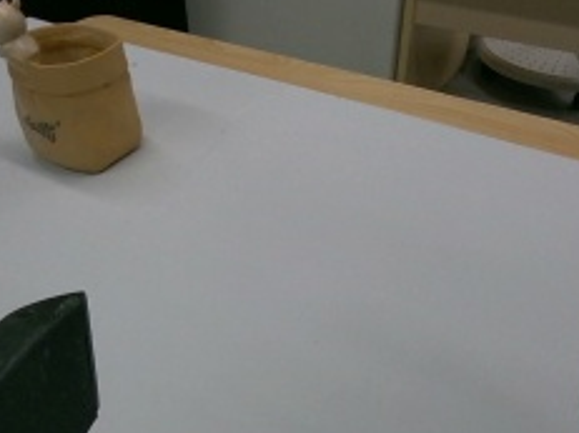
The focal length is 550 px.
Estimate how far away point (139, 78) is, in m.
0.488
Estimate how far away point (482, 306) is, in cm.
27.6
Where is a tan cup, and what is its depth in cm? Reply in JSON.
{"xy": [73, 98], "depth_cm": 33.8}
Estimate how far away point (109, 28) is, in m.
0.635
